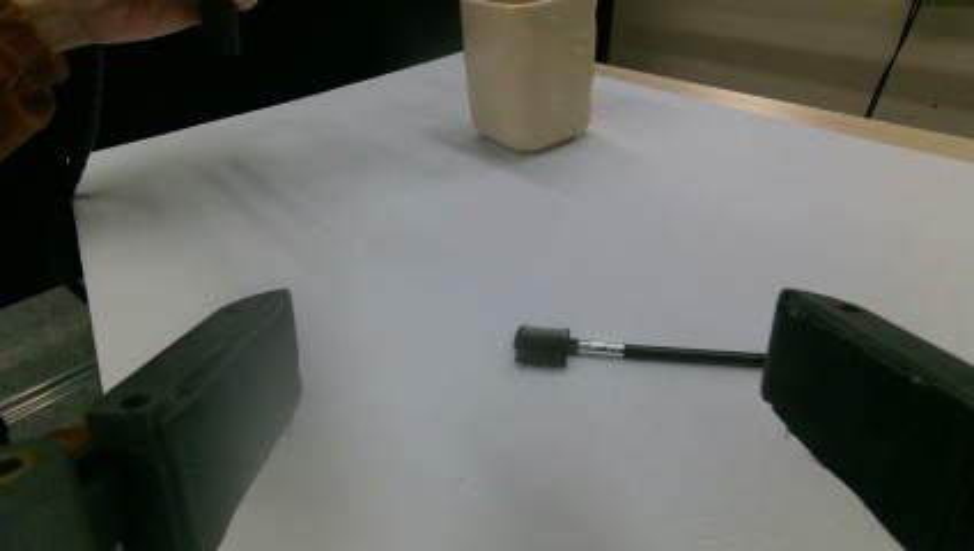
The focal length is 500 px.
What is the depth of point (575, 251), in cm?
28.9
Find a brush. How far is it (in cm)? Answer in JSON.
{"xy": [545, 345], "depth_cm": 22.7}
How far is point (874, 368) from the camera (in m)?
0.069
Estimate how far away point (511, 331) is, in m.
0.243
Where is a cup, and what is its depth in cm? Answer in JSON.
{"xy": [529, 37], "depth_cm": 34.2}
